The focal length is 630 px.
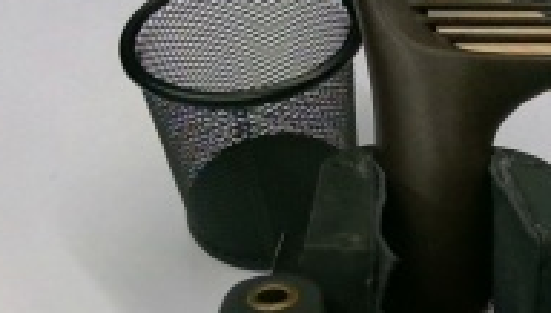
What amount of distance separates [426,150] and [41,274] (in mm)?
244

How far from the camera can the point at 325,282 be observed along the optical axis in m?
0.073

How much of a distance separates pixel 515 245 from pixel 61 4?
17.58 inches

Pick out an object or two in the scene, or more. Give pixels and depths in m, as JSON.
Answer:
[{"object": "cup", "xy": [242, 107], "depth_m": 0.209}, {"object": "brown comb", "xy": [434, 64], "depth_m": 0.090}]

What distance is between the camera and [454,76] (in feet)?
0.291

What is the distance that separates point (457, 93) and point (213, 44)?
0.679ft

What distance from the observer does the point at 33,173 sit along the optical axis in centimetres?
34.4

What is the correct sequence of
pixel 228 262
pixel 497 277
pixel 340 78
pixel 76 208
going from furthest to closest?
pixel 76 208 > pixel 228 262 > pixel 340 78 > pixel 497 277

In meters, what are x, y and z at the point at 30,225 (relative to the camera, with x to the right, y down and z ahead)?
(-0.114, 0.033, 0.318)

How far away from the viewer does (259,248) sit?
269 millimetres

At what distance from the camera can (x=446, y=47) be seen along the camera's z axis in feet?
0.294

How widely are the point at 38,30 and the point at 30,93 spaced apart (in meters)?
0.072

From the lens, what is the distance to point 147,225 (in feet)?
1.007

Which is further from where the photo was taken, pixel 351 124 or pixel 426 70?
pixel 351 124

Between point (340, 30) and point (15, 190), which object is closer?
point (340, 30)

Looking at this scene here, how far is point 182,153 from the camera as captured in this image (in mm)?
241

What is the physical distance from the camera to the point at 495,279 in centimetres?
8.7

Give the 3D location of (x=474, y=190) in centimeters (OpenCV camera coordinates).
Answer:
(3.0, 0.5, 9.0)
